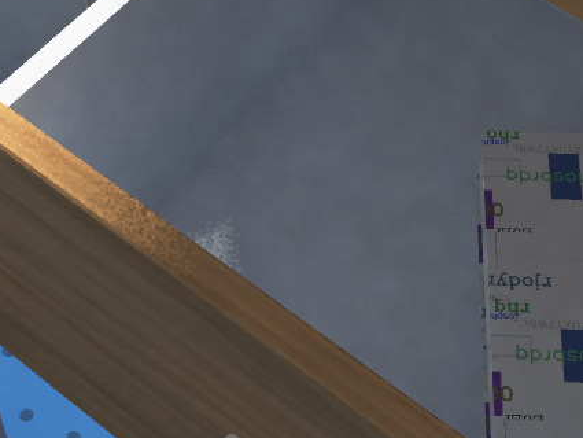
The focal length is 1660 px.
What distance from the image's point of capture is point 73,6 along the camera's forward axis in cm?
75.3

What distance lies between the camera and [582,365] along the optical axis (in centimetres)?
58.1

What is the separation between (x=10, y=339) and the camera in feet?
1.964

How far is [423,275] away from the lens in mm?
629

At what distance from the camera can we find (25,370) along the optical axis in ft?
2.647

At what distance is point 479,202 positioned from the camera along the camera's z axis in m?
0.646

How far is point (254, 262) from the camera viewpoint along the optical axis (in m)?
0.631

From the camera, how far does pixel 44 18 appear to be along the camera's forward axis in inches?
29.92

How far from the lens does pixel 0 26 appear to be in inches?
30.09
